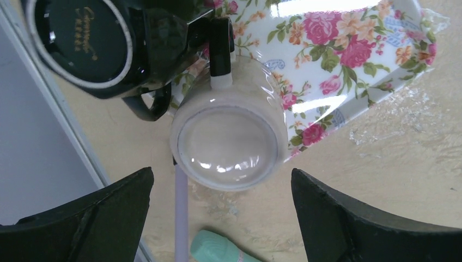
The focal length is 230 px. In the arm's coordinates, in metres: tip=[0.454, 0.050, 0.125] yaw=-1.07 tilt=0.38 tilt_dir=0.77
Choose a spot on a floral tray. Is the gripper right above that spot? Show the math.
Floral tray: pixel (348, 49)
Where the gripper would land: (225, 158)
Offset right in the picture ≈ 0.098 m
Offset up in the picture ≈ 0.062 m
Picture right, in the arm's axes = (cos(yaw), sin(yaw)) = (cos(-1.07), sin(-1.07)) = (0.480, -0.877)
Picture up, in the arm's axes = (-sin(yaw), cos(yaw)) = (0.877, 0.480)
Move = offset right * picture right + offset up * picture up = 0.098 * (0.480, -0.877) + 0.062 * (0.877, 0.480) = (0.101, -0.056) m
New position = tip + move = (0.454, 0.050) + (0.101, -0.056) = (0.555, -0.006) m
Length of the move = sqrt(0.101^2 + (-0.056)^2) = 0.115 m
Lined up (within 0.02 m)? 0.115 >= 0.02, so no
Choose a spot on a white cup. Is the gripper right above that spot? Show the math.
White cup: pixel (229, 142)
Where the gripper would land: (225, 158)
Offset right in the picture ≈ 0.002 m
Offset up in the picture ≈ 0.012 m
Picture right, in the arm's axes = (cos(yaw), sin(yaw)) = (cos(-1.07), sin(-1.07)) = (0.480, -0.877)
Picture up, in the arm's axes = (-sin(yaw), cos(yaw)) = (0.877, 0.480)
Move = offset right * picture right + offset up * picture up = 0.002 * (0.480, -0.877) + 0.012 * (0.877, 0.480) = (0.011, 0.004) m
New position = tip + move = (0.454, 0.050) + (0.011, 0.004) = (0.465, 0.054) m
Length of the move = sqrt(0.011^2 + 0.004^2) = 0.012 m
Lined up (within 0.02 m)? 0.012 < 0.02, so yes
